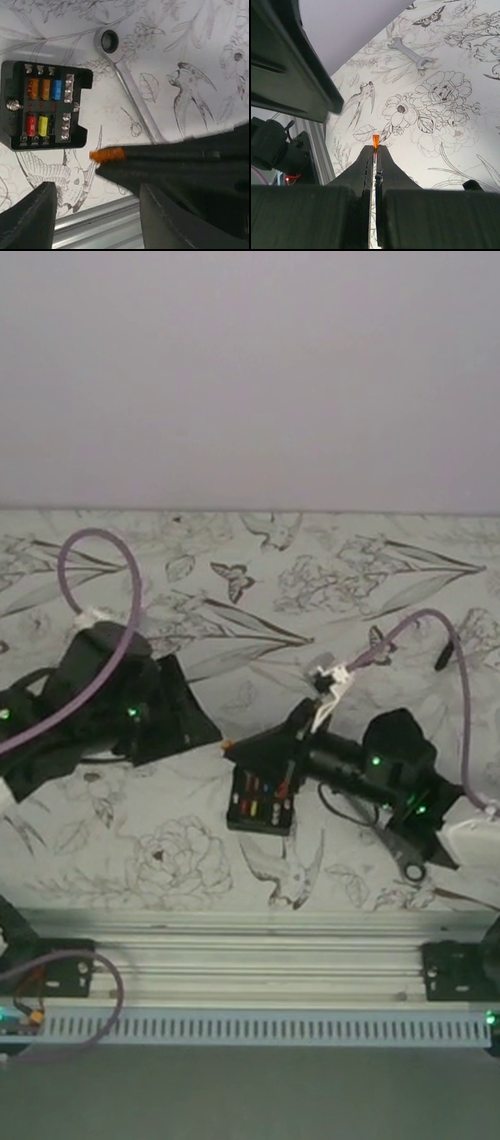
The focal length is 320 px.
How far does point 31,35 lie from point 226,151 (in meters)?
0.230

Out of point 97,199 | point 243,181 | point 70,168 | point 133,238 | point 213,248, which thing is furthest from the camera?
point 133,238

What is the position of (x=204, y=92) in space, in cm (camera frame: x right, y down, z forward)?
(12.7, -5.1, 52.2)

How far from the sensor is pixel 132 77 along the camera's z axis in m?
0.414

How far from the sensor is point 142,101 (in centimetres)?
43.3

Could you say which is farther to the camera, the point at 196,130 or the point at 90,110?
the point at 196,130

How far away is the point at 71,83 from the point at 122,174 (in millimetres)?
178

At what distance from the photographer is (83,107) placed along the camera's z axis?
378 millimetres

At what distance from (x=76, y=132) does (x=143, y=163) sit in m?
0.188

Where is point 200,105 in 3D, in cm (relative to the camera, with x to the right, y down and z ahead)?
(12.1, -3.0, 52.3)

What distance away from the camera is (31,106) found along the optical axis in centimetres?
30.9

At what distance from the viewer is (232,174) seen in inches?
6.98

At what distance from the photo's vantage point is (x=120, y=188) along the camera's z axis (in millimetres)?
444

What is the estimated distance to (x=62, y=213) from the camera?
38.9 cm

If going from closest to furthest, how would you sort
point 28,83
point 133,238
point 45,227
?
point 45,227 < point 28,83 < point 133,238

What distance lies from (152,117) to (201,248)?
15.40 inches

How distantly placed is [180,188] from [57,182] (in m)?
0.222

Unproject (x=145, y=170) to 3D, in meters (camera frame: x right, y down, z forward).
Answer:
(0.012, 0.026, 0.179)

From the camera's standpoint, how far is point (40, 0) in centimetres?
32.1

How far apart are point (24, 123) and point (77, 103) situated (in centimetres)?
6.8

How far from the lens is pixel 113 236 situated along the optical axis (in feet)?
1.479

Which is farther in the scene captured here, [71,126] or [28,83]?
[71,126]

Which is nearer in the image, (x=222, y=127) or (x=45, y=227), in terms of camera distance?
(x=45, y=227)
